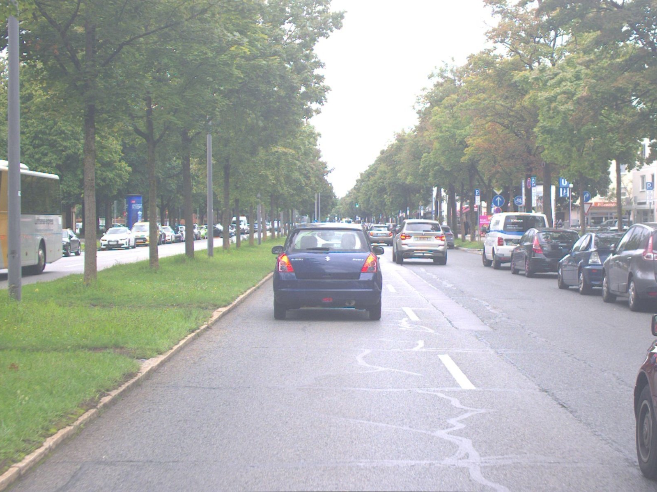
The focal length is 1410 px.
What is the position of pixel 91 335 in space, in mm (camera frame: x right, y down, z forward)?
(-2607, 985, 15520)

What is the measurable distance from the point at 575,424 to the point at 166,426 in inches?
124

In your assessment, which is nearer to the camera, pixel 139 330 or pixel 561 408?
pixel 561 408

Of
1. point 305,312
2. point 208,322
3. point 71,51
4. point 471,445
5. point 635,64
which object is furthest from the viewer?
point 635,64

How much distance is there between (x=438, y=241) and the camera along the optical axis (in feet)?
166

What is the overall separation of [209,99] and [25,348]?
1858 cm

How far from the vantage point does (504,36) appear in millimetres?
52481

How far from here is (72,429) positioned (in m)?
9.72

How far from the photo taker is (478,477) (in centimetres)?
853

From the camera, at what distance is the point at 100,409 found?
35.3 ft

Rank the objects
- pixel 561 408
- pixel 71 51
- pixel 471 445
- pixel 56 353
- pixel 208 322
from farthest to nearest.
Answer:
pixel 71 51, pixel 208 322, pixel 56 353, pixel 561 408, pixel 471 445

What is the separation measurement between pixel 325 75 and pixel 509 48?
14873mm

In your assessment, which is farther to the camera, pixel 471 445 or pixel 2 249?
pixel 2 249

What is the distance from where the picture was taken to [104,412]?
35.1 feet

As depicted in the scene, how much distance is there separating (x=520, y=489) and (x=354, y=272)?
12593 mm

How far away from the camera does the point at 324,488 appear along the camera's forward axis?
8.24 m

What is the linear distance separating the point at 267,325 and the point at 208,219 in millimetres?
20809

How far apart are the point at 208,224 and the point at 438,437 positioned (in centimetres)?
3121

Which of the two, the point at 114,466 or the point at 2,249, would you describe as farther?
the point at 2,249

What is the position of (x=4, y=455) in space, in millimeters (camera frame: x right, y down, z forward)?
(-1894, 1220, 8270)

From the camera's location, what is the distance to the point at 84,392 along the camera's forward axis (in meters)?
10.9

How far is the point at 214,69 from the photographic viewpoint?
33.7m

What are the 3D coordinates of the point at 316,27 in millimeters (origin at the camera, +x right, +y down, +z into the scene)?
(-329, -5992, 38789)
